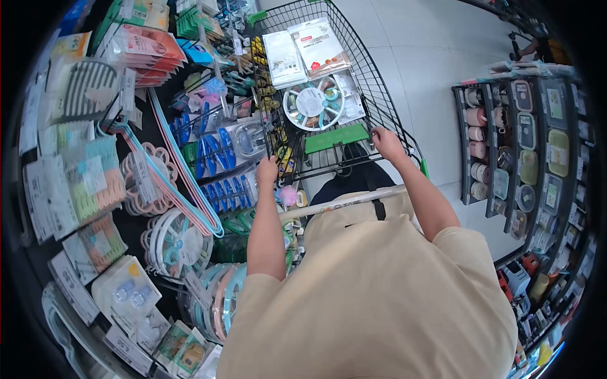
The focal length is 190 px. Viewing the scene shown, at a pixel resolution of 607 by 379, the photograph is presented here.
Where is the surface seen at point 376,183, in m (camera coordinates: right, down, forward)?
(0.227, -0.036, 0.590)

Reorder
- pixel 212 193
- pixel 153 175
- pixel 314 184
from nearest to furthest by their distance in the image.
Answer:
1. pixel 153 175
2. pixel 212 193
3. pixel 314 184

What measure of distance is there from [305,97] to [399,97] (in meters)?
0.845

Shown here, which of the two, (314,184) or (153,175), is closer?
(153,175)

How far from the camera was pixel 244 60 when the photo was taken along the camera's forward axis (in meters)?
0.916

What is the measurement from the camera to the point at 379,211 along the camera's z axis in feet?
1.477

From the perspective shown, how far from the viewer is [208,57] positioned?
55.5 centimetres

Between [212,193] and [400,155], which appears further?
[212,193]

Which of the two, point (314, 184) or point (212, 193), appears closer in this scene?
point (212, 193)

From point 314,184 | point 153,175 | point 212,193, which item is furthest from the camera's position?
point 314,184

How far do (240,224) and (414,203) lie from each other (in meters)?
0.701

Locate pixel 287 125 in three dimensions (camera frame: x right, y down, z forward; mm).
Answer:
(-95, -378, 1016)

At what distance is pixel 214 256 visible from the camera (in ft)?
3.086

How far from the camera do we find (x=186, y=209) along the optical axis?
0.535m

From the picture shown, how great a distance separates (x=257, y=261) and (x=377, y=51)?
5.177ft

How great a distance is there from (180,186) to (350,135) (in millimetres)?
695

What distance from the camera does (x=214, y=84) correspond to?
0.707 metres

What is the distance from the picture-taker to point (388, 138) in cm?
51.1

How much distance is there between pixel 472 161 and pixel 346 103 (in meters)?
1.270

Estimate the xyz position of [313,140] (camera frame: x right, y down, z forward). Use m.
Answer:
(0.038, -0.235, 0.825)

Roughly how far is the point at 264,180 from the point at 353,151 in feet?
3.033

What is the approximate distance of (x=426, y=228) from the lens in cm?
34.6

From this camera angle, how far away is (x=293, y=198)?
1208 mm
